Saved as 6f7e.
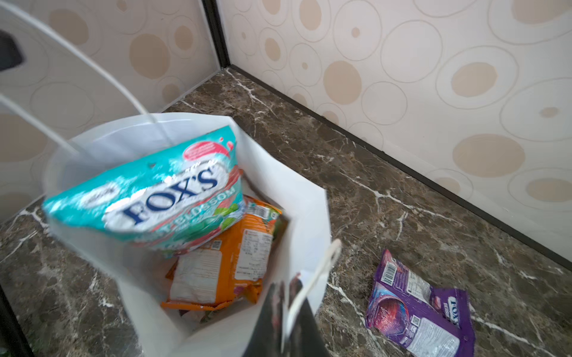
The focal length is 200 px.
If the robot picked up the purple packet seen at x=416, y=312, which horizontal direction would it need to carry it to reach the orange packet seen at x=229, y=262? left
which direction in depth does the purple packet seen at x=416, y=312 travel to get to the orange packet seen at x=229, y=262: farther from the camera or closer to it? closer
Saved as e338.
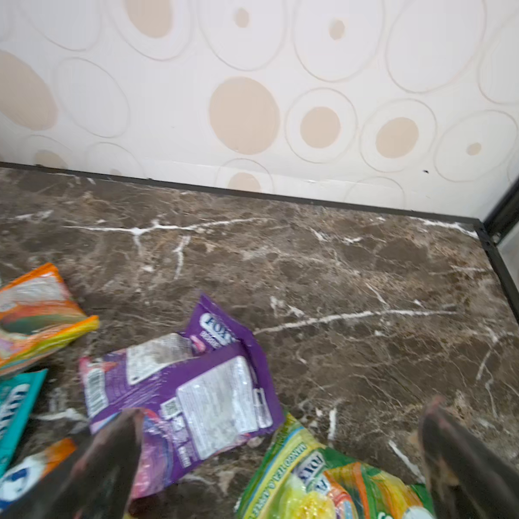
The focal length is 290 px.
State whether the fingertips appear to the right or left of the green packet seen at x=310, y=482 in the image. left
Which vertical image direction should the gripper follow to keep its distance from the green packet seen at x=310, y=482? up
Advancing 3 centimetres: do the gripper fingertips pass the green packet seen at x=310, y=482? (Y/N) N
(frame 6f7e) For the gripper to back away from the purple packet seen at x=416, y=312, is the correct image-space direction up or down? up
